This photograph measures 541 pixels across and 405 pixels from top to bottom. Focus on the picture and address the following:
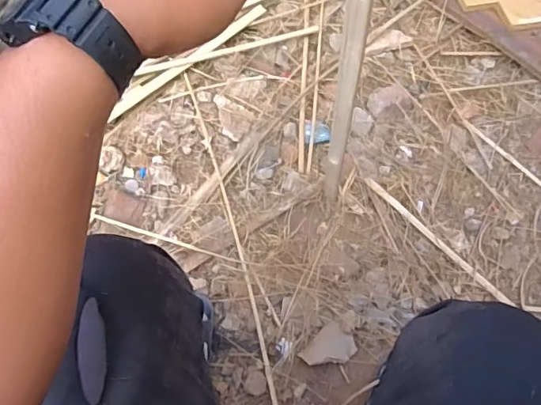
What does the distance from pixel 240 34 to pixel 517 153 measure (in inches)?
25.81

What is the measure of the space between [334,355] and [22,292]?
672 mm

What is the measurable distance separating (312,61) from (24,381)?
3.170ft

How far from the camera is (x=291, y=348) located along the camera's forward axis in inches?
33.19

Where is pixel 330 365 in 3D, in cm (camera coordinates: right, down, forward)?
(10.2, 27.8, 83.3)

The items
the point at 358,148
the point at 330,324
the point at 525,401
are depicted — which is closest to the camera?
the point at 525,401

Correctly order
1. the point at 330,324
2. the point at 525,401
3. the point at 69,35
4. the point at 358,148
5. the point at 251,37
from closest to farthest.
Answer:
1. the point at 69,35
2. the point at 525,401
3. the point at 330,324
4. the point at 358,148
5. the point at 251,37

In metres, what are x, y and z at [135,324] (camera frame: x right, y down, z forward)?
(-0.115, 0.104, 0.415)

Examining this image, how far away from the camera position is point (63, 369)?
0.39 meters

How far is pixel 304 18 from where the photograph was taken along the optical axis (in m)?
1.13

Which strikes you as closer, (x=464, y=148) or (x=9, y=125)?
(x=9, y=125)

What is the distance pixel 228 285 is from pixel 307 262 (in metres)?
0.15

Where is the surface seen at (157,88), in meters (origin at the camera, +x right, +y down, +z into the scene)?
(-0.243, -0.245, 1.040)

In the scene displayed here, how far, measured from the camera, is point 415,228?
36.74 inches

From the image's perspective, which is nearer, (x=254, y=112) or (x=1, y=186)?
(x=1, y=186)

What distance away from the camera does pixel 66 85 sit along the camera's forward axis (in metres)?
0.21

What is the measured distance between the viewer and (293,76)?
1.08 meters

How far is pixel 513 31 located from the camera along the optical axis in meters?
1.05

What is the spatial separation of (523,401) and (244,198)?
25.80 inches

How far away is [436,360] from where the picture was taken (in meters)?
0.43

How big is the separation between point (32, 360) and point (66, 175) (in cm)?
9.3

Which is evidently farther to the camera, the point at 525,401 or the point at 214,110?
the point at 214,110

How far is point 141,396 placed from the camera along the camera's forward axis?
40.3 cm
